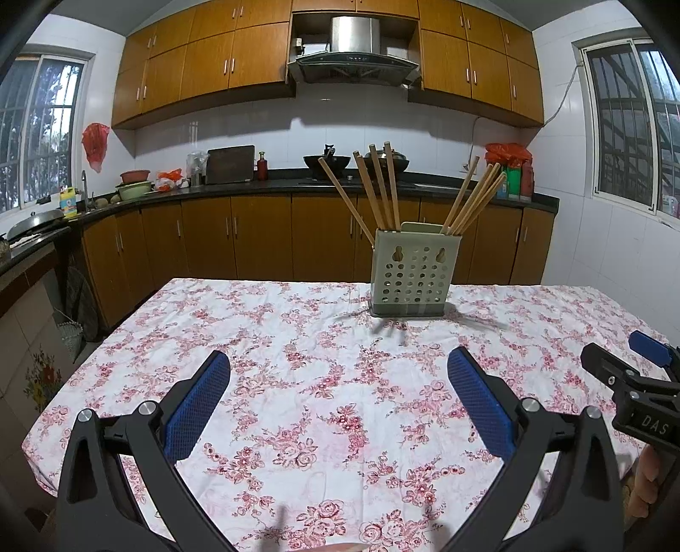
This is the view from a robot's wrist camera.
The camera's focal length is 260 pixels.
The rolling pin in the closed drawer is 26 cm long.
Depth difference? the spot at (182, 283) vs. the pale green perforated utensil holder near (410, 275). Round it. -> 11 cm
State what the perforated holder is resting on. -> It is resting on the table covered with a floral cloth.
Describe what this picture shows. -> A kitchen with wooden cabinets and a dark countertop is seen behind a table with a floral cloth, with black and blue gripper jaws in the foreground.
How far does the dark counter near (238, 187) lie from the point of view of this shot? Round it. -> 154 cm
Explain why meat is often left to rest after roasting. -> Resting lets the juices settle back through the meat, so less is lost when it is carved.
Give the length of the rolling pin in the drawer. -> The rolling pin is 26 cm long.
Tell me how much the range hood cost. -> The photo can't show what the range hood cost, so I can't tell.
